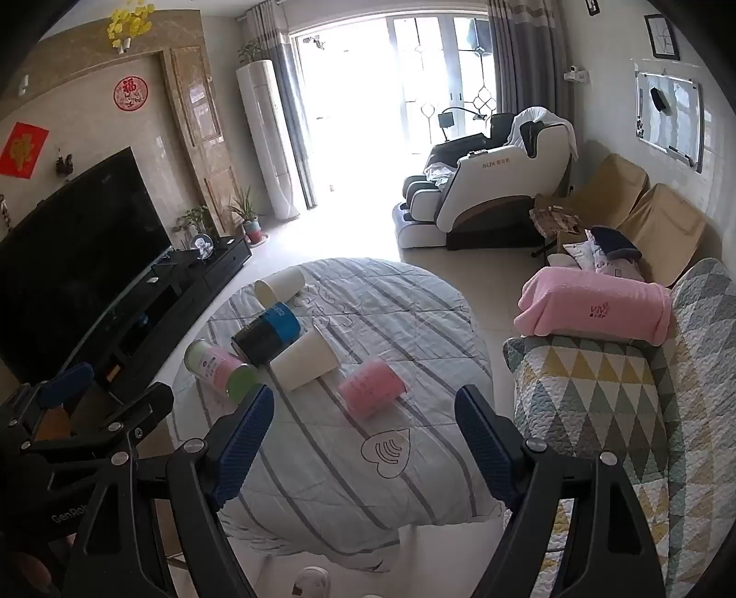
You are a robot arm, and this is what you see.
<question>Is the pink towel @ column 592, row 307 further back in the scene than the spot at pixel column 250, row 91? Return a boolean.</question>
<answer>false</answer>
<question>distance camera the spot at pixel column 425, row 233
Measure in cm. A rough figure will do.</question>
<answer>187 centimetres</answer>
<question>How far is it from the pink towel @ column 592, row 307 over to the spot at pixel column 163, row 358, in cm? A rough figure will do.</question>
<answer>215 centimetres</answer>
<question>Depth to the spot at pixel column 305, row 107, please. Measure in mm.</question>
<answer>2291 millimetres</answer>
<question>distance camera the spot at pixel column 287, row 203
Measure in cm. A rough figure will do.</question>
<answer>267 centimetres</answer>
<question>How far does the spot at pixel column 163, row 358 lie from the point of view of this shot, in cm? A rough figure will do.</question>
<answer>146 centimetres</answer>
